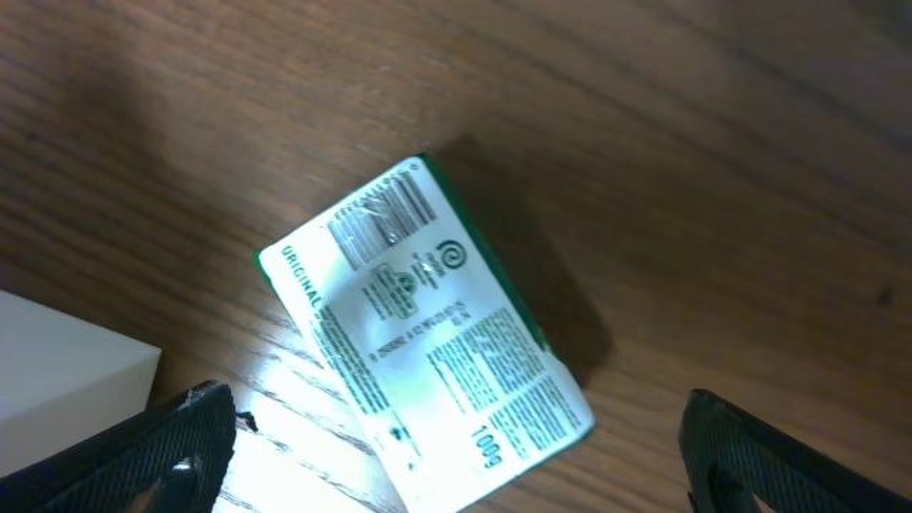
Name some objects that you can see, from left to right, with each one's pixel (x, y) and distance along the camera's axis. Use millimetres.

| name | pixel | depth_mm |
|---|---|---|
| white box | [64, 379] | 123 |
| white soap bar package | [455, 385] | 117 |

